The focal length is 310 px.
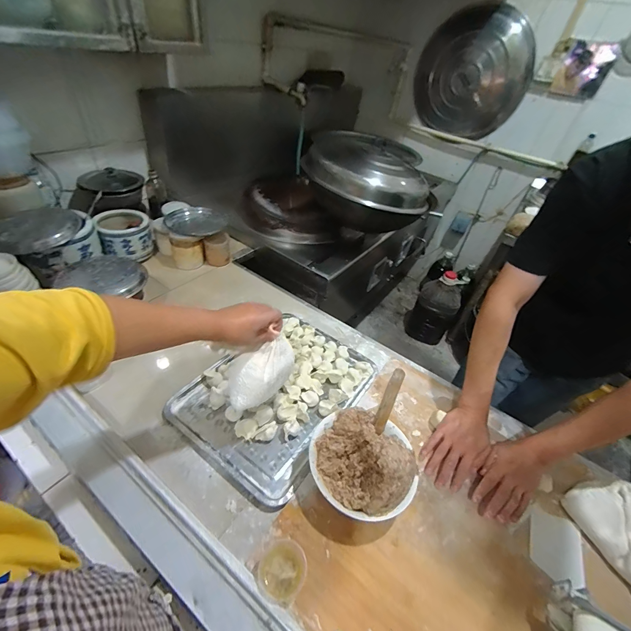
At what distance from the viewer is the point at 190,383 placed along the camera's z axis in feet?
2.34

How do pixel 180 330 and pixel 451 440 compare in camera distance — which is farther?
pixel 451 440

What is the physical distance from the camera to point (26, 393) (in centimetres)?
27.9

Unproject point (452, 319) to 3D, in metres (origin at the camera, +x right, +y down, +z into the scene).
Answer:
(0.883, 0.029, 2.012)

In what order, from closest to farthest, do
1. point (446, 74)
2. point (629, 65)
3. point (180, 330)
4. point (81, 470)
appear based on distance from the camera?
1. point (180, 330)
2. point (81, 470)
3. point (629, 65)
4. point (446, 74)

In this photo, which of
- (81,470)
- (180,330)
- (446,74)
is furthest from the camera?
(446,74)

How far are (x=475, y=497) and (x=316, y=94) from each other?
193.9 cm

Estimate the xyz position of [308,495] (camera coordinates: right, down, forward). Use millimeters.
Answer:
(-12, 325, 562)

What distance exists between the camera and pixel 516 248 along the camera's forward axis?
0.66m

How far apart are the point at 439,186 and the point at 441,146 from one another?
0.28 meters

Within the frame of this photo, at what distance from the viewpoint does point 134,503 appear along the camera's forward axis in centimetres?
50.2

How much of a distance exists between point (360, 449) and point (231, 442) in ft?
0.88

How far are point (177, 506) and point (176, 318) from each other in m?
0.32

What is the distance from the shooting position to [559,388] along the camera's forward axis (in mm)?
969

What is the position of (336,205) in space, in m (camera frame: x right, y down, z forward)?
(0.077, -0.415, 1.175)

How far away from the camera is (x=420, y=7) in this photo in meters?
1.65

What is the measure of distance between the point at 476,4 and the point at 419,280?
1599mm

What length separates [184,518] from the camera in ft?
1.62

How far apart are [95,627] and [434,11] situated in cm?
247.1

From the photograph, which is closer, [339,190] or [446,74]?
[339,190]

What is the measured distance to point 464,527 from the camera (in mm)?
564

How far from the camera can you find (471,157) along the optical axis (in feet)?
6.39

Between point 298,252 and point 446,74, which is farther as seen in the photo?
point 446,74
